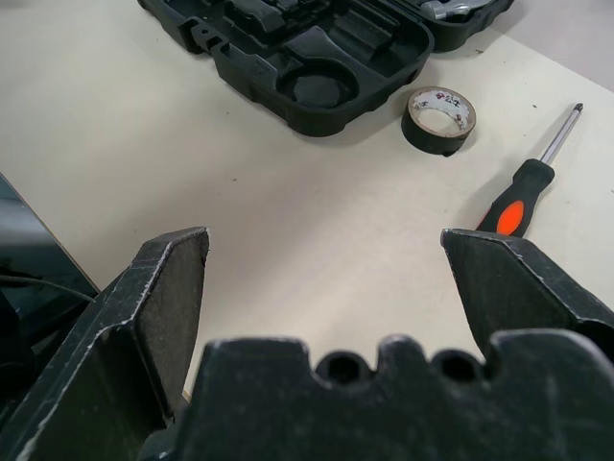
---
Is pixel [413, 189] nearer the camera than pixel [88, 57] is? yes
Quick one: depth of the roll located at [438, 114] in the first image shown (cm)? 27.5 cm
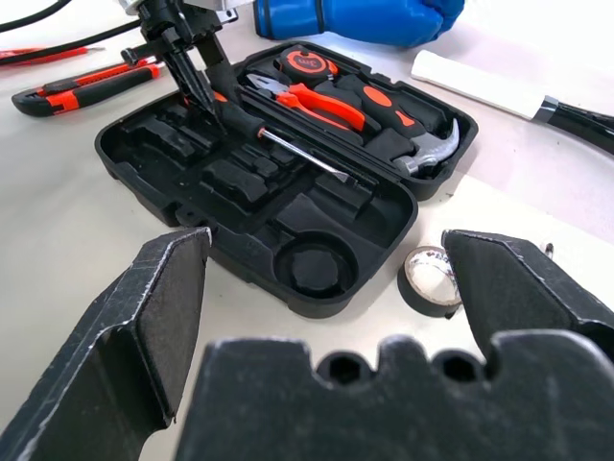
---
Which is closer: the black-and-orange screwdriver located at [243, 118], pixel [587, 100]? the black-and-orange screwdriver located at [243, 118]
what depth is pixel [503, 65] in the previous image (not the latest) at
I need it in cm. 30.1 cm
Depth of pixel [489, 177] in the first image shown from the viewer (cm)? 25.3 cm
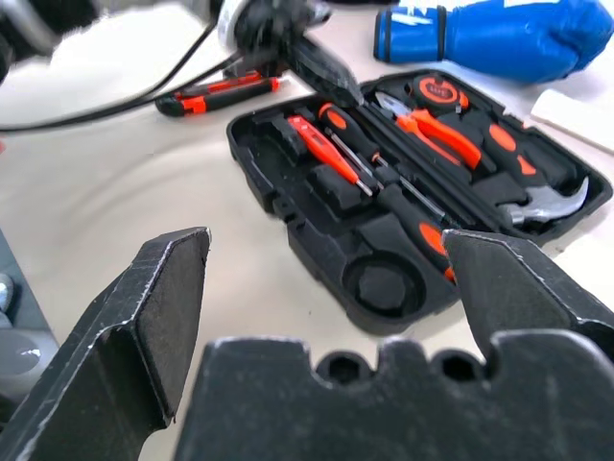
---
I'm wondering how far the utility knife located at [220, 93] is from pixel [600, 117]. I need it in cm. 40.1 cm
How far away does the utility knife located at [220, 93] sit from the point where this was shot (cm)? 39.9 cm
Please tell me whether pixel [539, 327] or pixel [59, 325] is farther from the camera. pixel [59, 325]
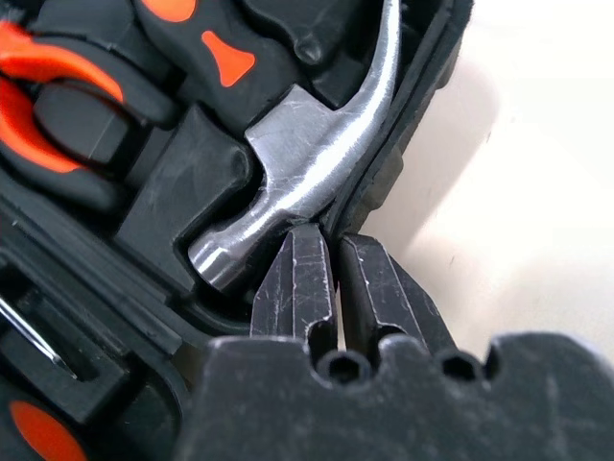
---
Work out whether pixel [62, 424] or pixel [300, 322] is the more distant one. pixel [62, 424]
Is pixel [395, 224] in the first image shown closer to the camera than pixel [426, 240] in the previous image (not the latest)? yes
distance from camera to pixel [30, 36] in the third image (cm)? 25.5 cm
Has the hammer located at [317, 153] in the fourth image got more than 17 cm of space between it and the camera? no
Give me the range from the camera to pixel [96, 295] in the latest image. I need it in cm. 11.8 cm
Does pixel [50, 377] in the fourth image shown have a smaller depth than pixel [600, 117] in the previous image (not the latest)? yes
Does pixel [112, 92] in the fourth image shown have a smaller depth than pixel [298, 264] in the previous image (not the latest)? yes
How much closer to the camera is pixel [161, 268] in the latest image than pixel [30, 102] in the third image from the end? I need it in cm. 22.5 cm
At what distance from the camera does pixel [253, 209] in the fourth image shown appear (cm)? 11.1 cm
